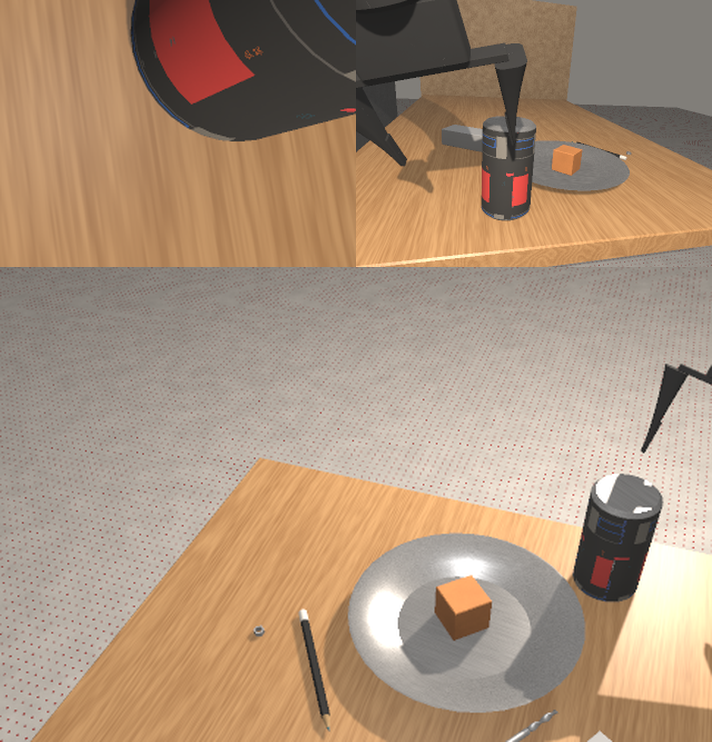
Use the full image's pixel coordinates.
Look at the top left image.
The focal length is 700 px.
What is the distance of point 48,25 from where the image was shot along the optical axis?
0.682 feet

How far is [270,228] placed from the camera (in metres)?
0.22

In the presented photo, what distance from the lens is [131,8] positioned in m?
0.22

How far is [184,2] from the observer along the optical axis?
0.17 m

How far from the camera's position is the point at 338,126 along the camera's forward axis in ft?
0.78

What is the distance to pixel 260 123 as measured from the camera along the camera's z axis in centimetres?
18.7

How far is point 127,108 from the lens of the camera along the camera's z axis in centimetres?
21.3

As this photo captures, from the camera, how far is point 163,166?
0.21 metres

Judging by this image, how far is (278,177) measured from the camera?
22.8cm
